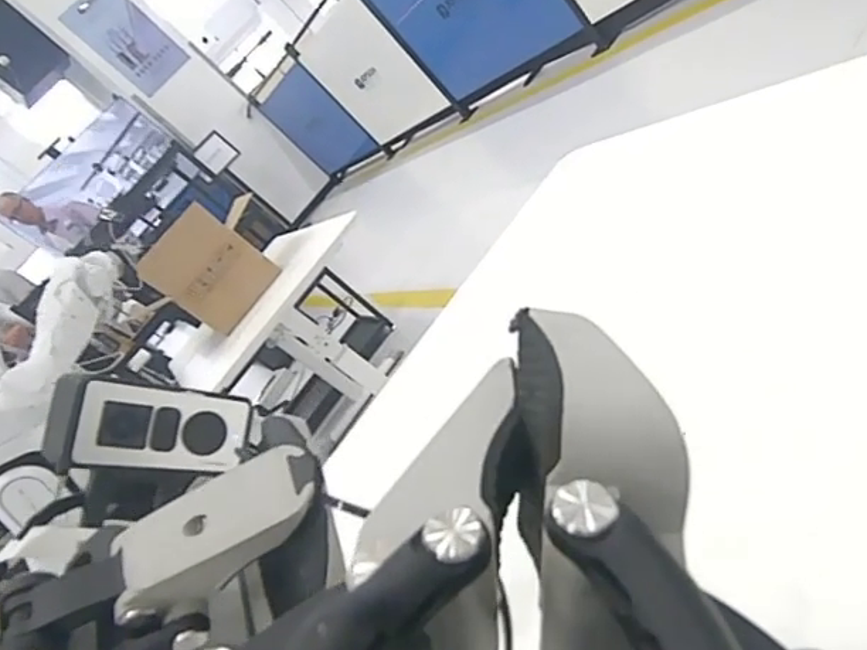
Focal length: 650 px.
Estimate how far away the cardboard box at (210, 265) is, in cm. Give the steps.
Actual size ~ 22.4 cm
Opposite edges: (179, 304), (237, 233)
Size in the image = sqrt((237 - 179)**2 + (304 - 233)**2) = 92 px
Distance = focal length * actual size / size in the image = 650 * 22.4 / 92 = 158.3 cm
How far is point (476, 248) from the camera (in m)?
2.60
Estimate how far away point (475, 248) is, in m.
2.60
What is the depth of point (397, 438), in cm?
54.8
